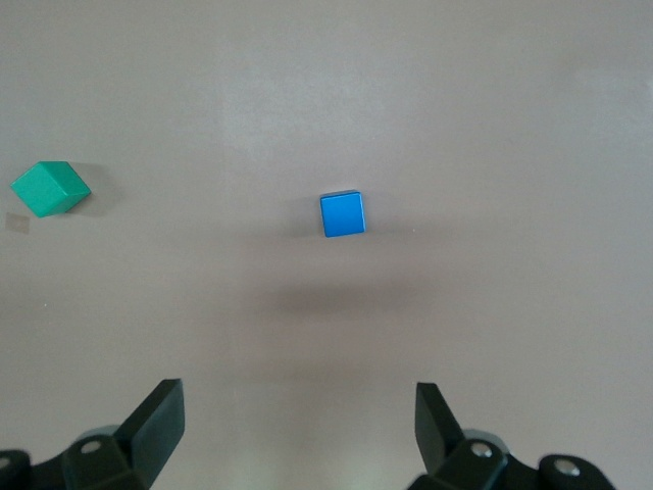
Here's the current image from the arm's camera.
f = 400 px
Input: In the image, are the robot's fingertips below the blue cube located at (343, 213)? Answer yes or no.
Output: Yes.
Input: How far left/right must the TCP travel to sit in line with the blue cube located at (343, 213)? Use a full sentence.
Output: Seen from the wrist camera, the blue cube located at (343, 213) is offset from the fingertips by 1.2 inches to the right.
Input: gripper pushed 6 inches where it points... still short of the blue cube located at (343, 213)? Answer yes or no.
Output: Yes.
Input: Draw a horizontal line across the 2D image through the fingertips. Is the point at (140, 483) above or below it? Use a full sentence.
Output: The point at (140, 483) appears below the fingertips in the 2D image.
